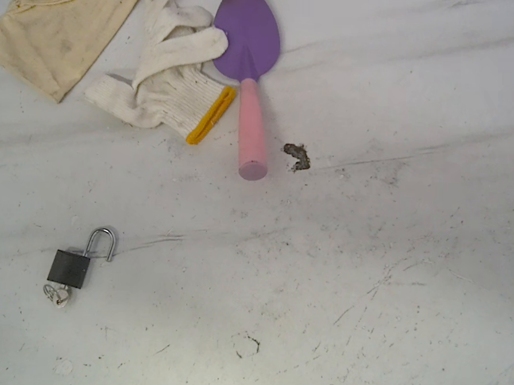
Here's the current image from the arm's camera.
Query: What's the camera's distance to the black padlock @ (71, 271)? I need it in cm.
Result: About 34.3 cm.
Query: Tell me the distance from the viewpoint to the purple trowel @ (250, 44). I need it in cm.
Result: About 41.1 cm.
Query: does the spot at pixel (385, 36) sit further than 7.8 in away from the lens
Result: Yes.
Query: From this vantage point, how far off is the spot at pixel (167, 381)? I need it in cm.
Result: About 31.6 cm.
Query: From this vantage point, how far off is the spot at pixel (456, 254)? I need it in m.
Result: About 0.334 m.
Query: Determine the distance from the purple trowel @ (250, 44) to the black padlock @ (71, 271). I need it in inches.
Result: About 10.8 in.
